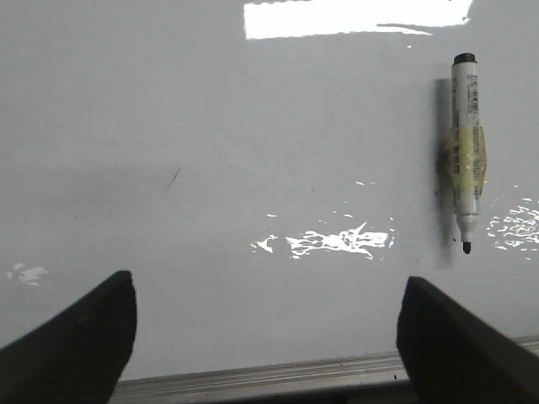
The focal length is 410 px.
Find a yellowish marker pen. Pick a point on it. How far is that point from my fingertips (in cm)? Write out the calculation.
Where the fingertips would meet: at (268, 303), depth ~ 11.6 cm
Yellowish marker pen: at (465, 147), depth ~ 26.8 cm
Ahead = object depth - fingertip depth = 26.8 - 11.6 = 15.2 cm
Right of the fingertips ~ 12.6 cm
Down from the fingertips ~ -5.7 cm
Straight-line distance = sqrt(ahead**2 + right**2 + down**2) = sqrt(15.2**2 + 12.6**2 + (-5.7)**2) = 20.5 cm
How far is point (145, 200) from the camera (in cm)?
27.3
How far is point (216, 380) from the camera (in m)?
0.26
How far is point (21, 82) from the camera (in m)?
0.27
